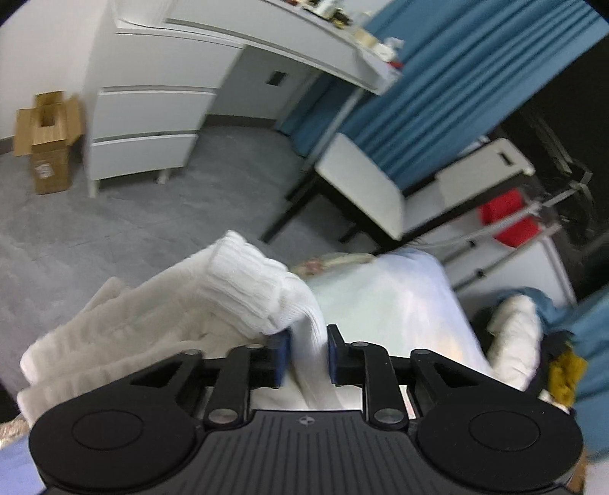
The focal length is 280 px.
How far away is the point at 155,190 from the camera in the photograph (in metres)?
1.011

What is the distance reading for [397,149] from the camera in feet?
4.428

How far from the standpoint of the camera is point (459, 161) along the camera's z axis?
105.0 cm

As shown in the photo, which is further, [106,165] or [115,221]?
[115,221]

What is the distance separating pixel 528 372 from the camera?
0.794 m

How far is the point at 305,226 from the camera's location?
1.413 metres

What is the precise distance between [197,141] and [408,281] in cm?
130.7

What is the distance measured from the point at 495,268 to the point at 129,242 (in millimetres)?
1407

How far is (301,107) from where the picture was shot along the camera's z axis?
5.211 feet

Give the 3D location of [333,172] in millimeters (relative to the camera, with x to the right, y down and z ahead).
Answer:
(89, -318, 949)

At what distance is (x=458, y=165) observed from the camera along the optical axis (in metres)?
1.032

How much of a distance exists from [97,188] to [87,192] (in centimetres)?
5.2

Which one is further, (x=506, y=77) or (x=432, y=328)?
(x=506, y=77)

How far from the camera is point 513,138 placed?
107.5cm

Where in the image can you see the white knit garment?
[236,293]

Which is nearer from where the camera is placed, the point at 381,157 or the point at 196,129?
the point at 196,129

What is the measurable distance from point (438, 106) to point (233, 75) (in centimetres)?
102.5

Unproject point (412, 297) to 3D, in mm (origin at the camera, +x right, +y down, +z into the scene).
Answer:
(135, 43, 351)
